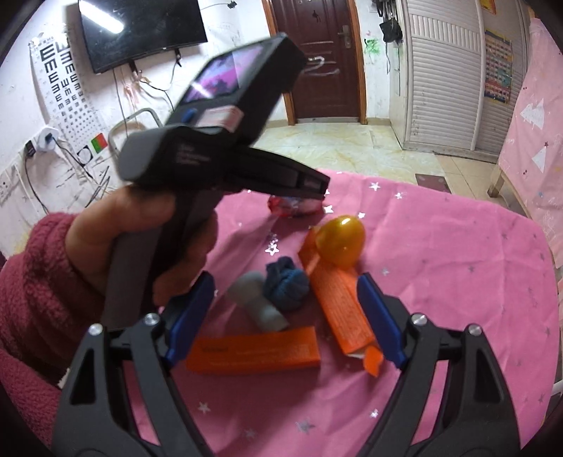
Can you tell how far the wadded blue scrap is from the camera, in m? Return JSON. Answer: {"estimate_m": 0.148}
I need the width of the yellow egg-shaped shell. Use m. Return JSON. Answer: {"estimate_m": 0.039}
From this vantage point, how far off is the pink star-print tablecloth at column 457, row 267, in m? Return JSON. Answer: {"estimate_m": 0.148}
